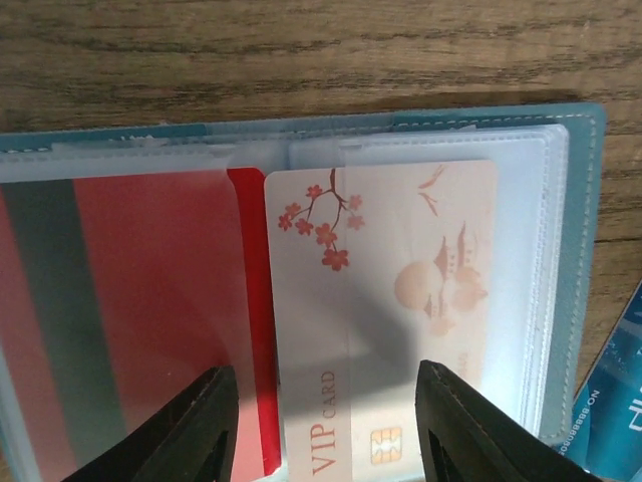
> how far away is the blue VIP card @ (603, 442) from the camera in this shot
Use a full sentence.
Relative to the camera, the blue VIP card @ (603, 442) sits at a depth of 14.0 centimetres.
> Camera view: the blue VIP card @ (603, 442) left or right of the gripper? Use a full sentence.
The lateral correction needed for the blue VIP card @ (603, 442) is to the right.
> What's the fingertip-to-target distance if the target is the white VIP card @ (382, 248)? Use a full sentence.
Measured from the fingertips, the white VIP card @ (382, 248) is 3.6 centimetres away.
> How far do you have to raise or lower the gripper, in its own frame, to point straight at the blue VIP card @ (603, 442)? Use a full sentence.
Seen from the wrist camera, the blue VIP card @ (603, 442) sits off the gripper axis vertically, at 5.2 centimetres down.
